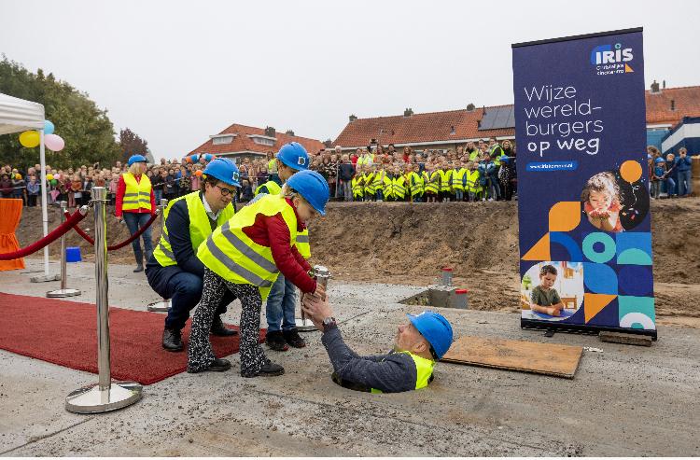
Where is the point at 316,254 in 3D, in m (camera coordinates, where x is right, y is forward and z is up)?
(-0.93, 14.46, -0.68)

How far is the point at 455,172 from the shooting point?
14938 millimetres

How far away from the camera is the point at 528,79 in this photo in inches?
209

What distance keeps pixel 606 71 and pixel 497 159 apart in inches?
358

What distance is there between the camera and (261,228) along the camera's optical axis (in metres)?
3.77

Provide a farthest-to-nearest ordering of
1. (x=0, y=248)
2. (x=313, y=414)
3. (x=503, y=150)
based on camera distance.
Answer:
(x=503, y=150) > (x=0, y=248) > (x=313, y=414)

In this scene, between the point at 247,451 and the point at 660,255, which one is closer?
the point at 247,451

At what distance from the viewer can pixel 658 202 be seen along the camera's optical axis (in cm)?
1262

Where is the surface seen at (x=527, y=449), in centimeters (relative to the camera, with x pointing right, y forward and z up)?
(97, 281, -119)

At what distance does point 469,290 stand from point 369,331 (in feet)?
15.6

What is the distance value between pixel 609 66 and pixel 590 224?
1517 millimetres

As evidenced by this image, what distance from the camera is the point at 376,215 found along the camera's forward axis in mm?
14922

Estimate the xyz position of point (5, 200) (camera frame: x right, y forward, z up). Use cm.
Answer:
(-682, 1023, 59)

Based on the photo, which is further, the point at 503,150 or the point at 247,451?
the point at 503,150

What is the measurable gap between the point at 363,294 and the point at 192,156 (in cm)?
1441

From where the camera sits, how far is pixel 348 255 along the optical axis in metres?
14.0

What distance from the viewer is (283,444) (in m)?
2.85

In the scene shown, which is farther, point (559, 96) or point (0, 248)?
point (0, 248)

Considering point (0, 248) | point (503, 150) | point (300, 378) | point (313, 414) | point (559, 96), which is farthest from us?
point (503, 150)

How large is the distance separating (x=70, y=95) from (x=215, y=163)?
4902 cm

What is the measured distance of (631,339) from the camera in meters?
4.96

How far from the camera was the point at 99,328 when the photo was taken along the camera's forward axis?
3555mm

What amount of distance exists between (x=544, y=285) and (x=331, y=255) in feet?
30.0
